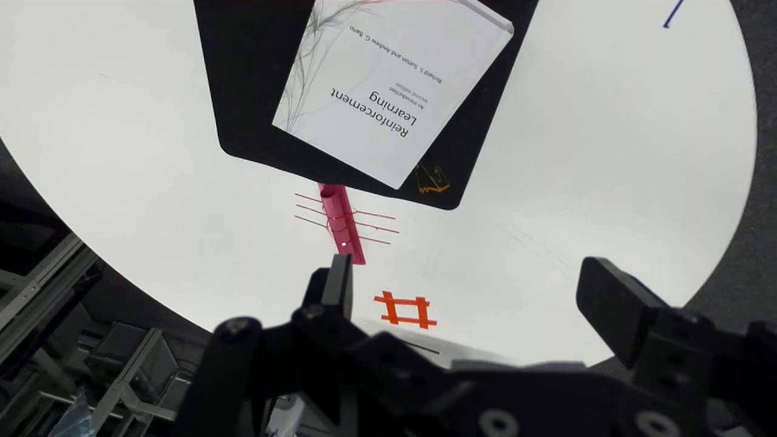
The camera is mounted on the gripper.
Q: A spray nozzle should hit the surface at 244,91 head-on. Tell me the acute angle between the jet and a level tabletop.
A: about 89 degrees
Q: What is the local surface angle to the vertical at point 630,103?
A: about 90 degrees
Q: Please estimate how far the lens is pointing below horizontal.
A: about 43 degrees
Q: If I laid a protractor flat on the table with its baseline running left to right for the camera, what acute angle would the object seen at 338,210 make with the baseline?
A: about 79 degrees
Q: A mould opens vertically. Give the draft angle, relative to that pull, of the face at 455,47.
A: about 89 degrees
